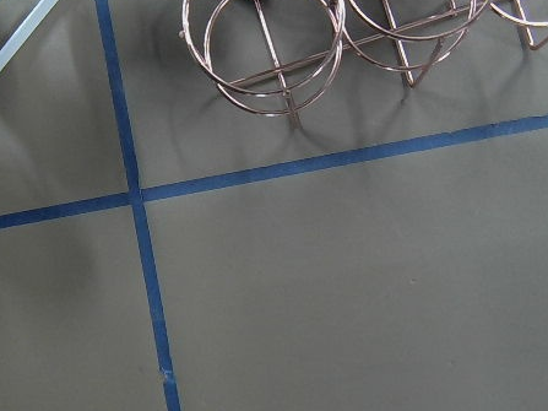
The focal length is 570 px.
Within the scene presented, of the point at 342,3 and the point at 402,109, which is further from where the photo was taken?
the point at 402,109

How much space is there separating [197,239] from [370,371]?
158 millimetres

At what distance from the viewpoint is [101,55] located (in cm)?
43.1

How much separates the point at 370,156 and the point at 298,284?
0.349 ft

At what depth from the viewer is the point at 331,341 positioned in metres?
0.41

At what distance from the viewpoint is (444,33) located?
1.231ft

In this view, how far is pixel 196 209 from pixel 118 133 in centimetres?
8.2

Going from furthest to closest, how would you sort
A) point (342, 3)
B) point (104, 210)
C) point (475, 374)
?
point (104, 210) → point (475, 374) → point (342, 3)

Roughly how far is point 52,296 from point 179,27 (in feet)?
0.73

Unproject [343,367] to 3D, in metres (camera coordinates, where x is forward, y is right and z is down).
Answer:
(0.410, 0.051, 0.118)

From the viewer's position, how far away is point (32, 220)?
433 millimetres

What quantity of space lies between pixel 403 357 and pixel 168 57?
0.28 m

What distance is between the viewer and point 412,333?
1.334 ft

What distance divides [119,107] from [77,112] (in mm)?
32

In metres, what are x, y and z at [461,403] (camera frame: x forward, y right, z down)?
(0.403, 0.134, 0.142)

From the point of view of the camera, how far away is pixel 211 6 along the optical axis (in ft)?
1.39

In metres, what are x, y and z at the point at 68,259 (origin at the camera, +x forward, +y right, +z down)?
(0.430, -0.154, 0.041)

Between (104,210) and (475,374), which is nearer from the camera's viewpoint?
(475,374)

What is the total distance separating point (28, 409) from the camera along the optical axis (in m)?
0.43

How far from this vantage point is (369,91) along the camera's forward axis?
414 mm

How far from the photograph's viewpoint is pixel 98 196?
42.9 cm

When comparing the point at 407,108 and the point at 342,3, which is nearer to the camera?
the point at 342,3

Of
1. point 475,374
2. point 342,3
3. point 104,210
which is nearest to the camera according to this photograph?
point 342,3
